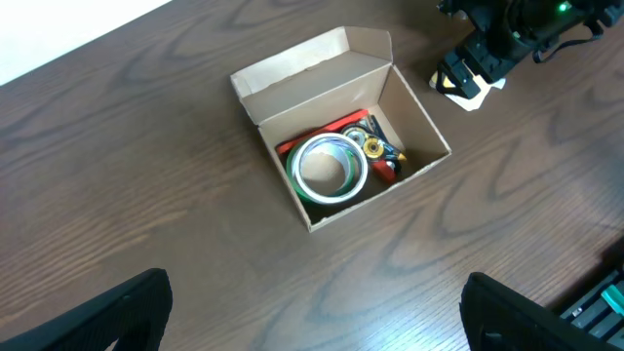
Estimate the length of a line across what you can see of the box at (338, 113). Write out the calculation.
Actual size: about 26.5 cm
Edges: (301, 43), (382, 194)
Size in the image = sqrt((382 - 301)^2 + (194 - 43)^2) = 171 px
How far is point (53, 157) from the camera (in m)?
0.482
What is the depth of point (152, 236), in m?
0.450
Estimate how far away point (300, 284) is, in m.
0.432
